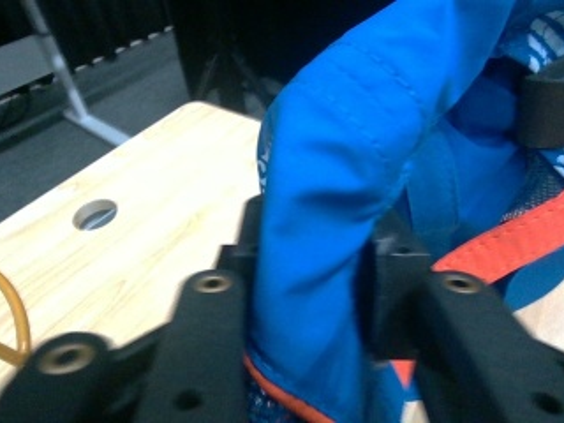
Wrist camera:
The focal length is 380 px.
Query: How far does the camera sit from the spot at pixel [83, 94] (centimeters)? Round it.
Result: 191 centimeters
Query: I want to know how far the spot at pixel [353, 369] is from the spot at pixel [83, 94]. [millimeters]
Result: 2184 millimeters
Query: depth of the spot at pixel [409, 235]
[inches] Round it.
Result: 3 inches
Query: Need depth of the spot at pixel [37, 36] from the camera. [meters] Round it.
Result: 1.43 meters
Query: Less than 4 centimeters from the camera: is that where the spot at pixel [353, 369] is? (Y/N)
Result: N
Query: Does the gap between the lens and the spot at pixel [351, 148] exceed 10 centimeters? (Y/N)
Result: N
